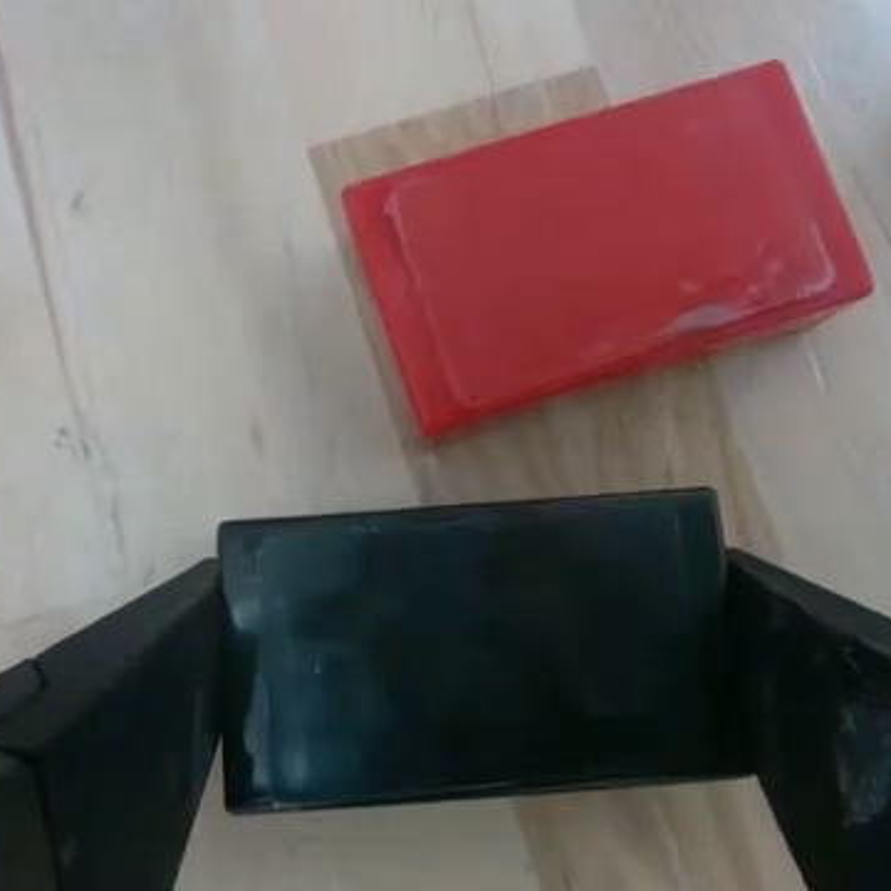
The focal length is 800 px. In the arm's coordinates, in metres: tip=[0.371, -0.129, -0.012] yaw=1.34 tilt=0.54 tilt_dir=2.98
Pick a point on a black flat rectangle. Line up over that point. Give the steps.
Black flat rectangle: at (464, 647)
Where the gripper would land: (480, 593)
Offset right in the image ≈ -0.003 m
Offset up in the image ≈ -0.007 m
Image right, in the arm's axes = (cos(yaw), sin(yaw)) = (cos(1.34), sin(1.34)) = (0.229, 0.973)
Image up, in the arm's axes = (-sin(yaw), cos(yaw)) = (-0.973, 0.229)
Move = offset right × image right + offset up × image up = -0.003 × (0.229, 0.973) + (-0.007) × (-0.973, 0.229) = (0.006, -0.005) m
Target = tip + move = (0.371, -0.129) + (0.006, -0.005) = (0.377, -0.134) m
Distance to move = √(0.006² + (-0.005)²) = 0.008 m
Already lined up (within 0.02 m)? 0.008 < 0.02, so yes
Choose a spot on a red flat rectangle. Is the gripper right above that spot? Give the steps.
Red flat rectangle: at (612, 246)
Where the gripper would land: (480, 593)
Offset right in the image ≈ 0.017 m
Offset up in the image ≈ 0.043 m
Image right, in the arm's axes = (cos(yaw), sin(yaw)) = (cos(1.34), sin(1.34)) = (0.229, 0.973)
Image up, in the arm's axes = (-sin(yaw), cos(yaw)) = (-0.973, 0.229)
Move = offset right × image right + offset up × image up = 0.017 × (0.229, 0.973) + 0.043 × (-0.973, 0.229) = (-0.038, 0.026) m
Target = tip + move = (0.371, -0.129) + (-0.038, 0.026) = (0.333, -0.103) m
Distance to move = √((-0.038)² + 0.026²) = 0.046 m
Lined up (within 0.02 m)? 0.046 ≥ 0.02, so no
